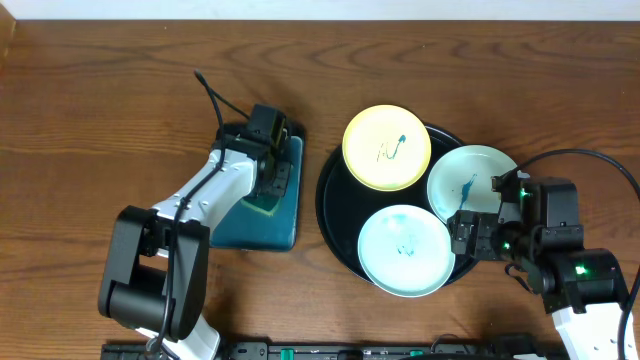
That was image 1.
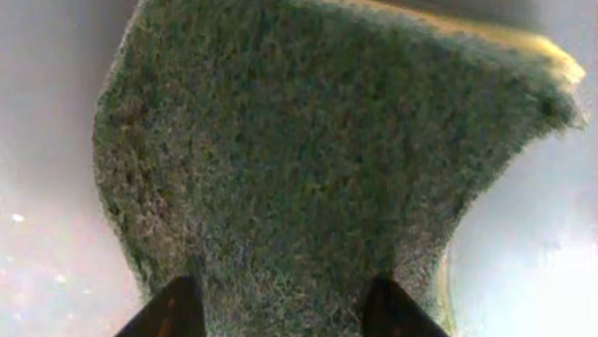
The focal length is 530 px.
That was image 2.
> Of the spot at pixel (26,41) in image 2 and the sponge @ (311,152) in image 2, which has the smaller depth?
the sponge @ (311,152) in image 2
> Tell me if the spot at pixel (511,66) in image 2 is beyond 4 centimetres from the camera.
yes
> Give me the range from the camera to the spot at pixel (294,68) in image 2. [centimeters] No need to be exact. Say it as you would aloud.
eight centimetres
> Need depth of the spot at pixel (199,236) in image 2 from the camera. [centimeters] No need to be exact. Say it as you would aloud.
nine centimetres
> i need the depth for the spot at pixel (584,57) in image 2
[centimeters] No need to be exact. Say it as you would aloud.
ten centimetres
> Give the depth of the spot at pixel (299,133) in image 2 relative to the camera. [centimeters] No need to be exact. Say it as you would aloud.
eight centimetres
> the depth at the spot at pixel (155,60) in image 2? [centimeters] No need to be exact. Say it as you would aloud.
eight centimetres
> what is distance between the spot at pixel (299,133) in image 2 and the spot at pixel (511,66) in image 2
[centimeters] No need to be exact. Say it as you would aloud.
three centimetres
